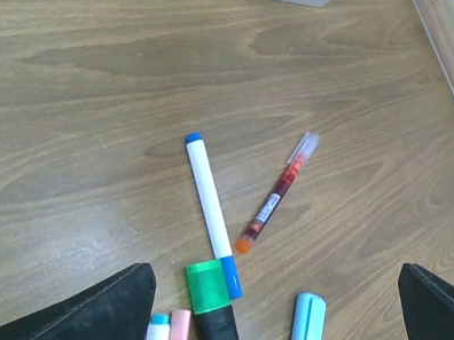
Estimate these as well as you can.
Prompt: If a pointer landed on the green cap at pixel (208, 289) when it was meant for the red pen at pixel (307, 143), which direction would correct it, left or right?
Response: Right

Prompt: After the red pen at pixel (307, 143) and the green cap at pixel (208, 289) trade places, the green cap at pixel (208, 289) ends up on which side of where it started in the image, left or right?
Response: Right

